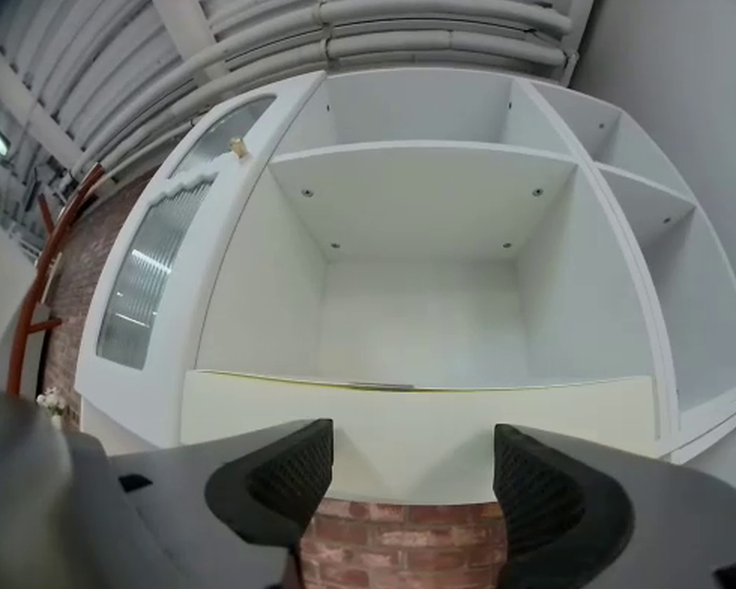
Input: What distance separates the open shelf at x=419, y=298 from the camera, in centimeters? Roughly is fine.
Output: 40 cm
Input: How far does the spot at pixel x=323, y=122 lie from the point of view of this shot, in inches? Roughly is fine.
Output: 16 in
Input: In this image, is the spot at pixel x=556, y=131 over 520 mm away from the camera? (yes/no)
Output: no
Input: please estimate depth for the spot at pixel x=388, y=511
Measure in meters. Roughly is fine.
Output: 0.32 m
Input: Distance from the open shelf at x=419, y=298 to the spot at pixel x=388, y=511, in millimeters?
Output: 417 mm
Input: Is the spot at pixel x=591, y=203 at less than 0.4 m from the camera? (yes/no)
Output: yes
